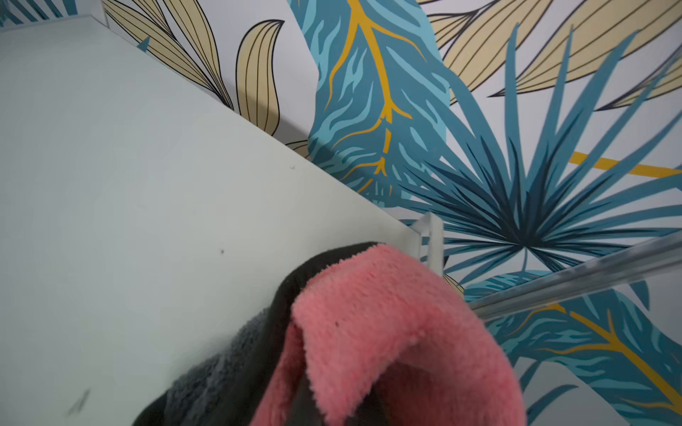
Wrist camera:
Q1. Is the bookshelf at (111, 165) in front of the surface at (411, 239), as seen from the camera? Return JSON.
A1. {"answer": true}

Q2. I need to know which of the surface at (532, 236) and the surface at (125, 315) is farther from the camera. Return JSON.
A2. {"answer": "surface at (532, 236)"}

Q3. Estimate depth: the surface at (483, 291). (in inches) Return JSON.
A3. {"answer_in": 22.2}

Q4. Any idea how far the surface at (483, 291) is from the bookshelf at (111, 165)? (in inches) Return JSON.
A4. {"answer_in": 26.5}

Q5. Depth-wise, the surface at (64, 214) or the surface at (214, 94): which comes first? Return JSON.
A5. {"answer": "surface at (64, 214)"}

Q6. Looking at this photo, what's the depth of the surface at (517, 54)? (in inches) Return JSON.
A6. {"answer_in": 10.8}

